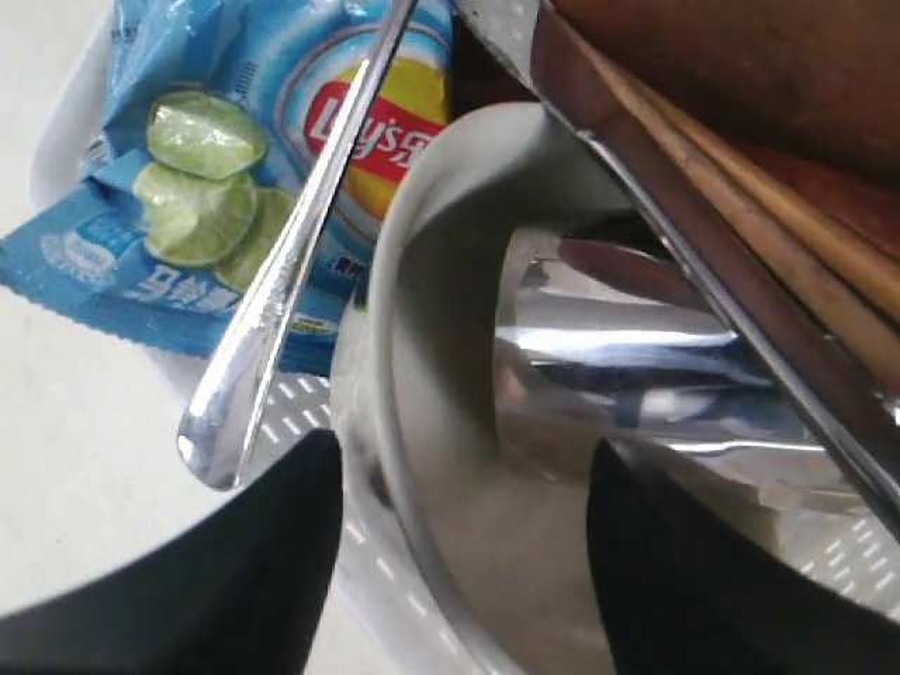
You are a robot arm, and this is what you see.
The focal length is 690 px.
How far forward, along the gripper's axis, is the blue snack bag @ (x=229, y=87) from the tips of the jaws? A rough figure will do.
6 centimeters

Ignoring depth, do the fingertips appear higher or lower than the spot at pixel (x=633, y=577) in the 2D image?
higher

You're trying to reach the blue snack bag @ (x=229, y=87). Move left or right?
left

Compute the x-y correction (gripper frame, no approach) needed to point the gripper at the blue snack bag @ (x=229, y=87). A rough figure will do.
left: 5 centimeters; up: 7 centimeters

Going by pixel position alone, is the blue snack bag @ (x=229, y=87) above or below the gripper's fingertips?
above

